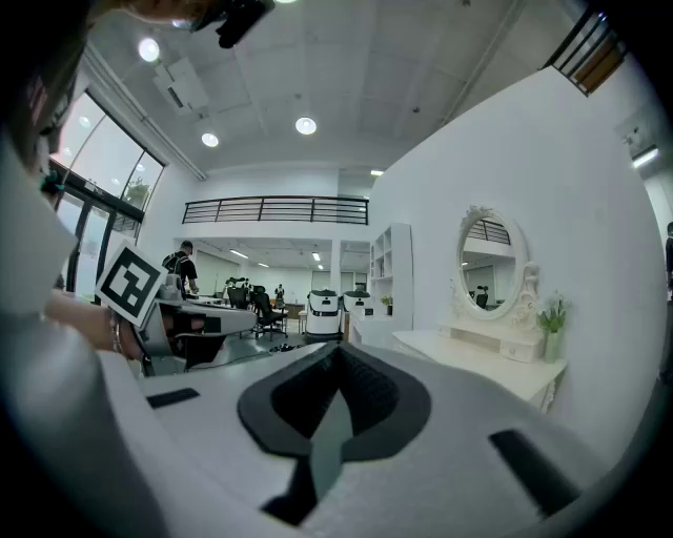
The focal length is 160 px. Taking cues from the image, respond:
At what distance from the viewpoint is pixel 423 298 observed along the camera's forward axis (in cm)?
149.8

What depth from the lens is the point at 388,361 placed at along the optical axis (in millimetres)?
78

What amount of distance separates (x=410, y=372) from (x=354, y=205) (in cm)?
483.0

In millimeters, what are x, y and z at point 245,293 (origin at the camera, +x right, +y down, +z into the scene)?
(-1833, 615, 2805)

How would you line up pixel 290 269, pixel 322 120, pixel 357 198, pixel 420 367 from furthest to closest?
pixel 290 269 → pixel 357 198 → pixel 322 120 → pixel 420 367

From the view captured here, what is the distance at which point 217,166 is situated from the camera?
431.7 centimetres

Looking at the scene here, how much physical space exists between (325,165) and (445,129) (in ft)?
14.177

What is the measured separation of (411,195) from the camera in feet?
6.132

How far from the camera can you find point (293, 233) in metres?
4.126

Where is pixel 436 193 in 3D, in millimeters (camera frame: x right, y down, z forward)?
(940, -660, 1311)

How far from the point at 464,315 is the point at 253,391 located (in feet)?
4.125

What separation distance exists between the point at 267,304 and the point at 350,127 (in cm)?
509.9

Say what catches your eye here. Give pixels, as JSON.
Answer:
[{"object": "table", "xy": [478, 356]}]

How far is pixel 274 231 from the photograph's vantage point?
13.505 feet

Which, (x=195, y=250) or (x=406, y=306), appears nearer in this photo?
(x=406, y=306)

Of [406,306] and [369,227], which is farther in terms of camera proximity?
[369,227]

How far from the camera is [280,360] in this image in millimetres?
81

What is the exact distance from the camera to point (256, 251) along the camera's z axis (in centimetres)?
526.7
